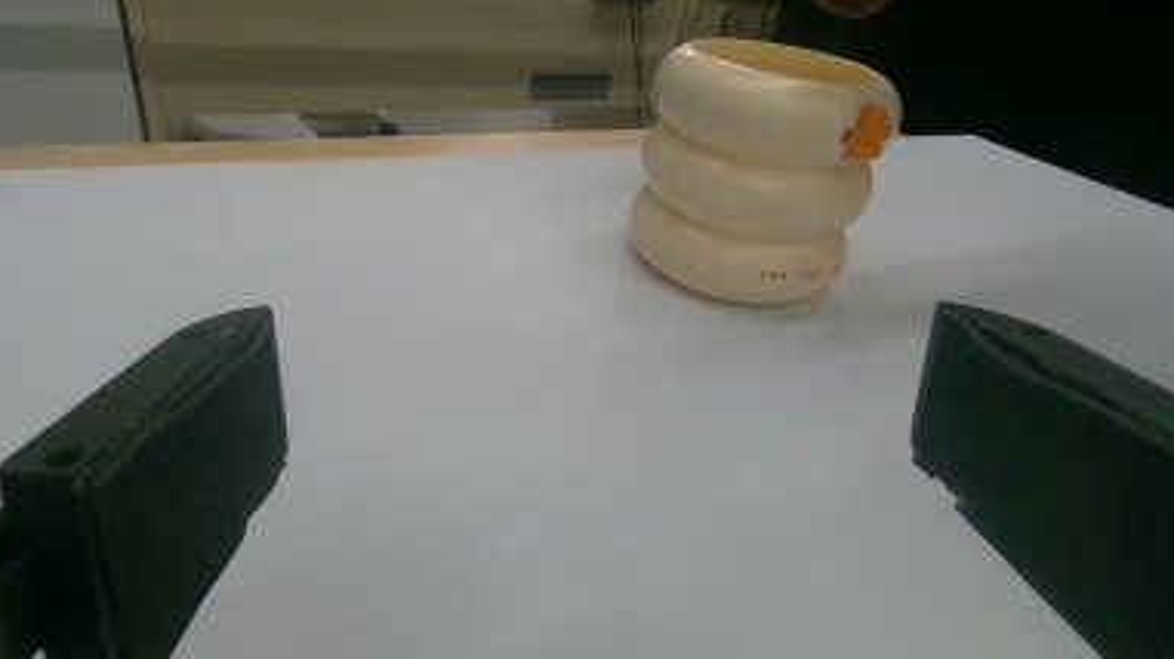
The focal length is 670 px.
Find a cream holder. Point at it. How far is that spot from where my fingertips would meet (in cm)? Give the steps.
Where the fingertips would meet: pixel (585, 333), depth ≈ 11.4 cm
Cream holder: pixel (778, 112), depth ≈ 25.1 cm
Ahead = object depth - fingertip depth = 25.1 - 11.4 = 13.7 cm
Right of the fingertips ≈ 8.4 cm
Down from the fingertips ≈ -7.4 cm
Straight-line distance = √(ahead² + right² + down²) = √(13.7² + 8.4² + (-7.4)²) = 17.7 cm
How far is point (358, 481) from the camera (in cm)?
19.0
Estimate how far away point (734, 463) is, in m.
0.213
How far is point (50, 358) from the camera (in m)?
0.220
